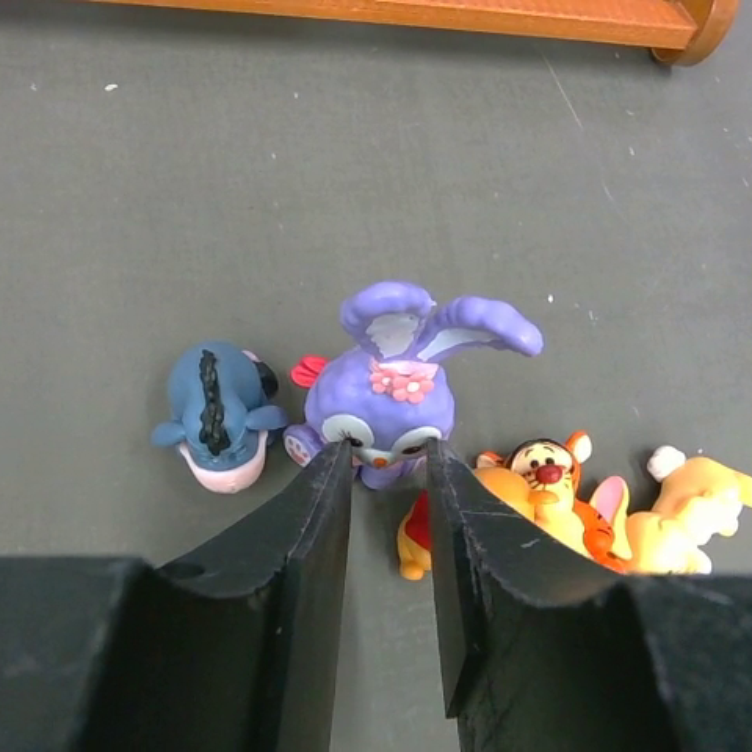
Give the lateral move that would center the gripper on the blue toy at column 223, row 426. -> Left 3.8 centimetres
Please find the distance between the purple toy at column 383, row 398 and the gripper's fingertips. -> Approximately 1.9 centimetres
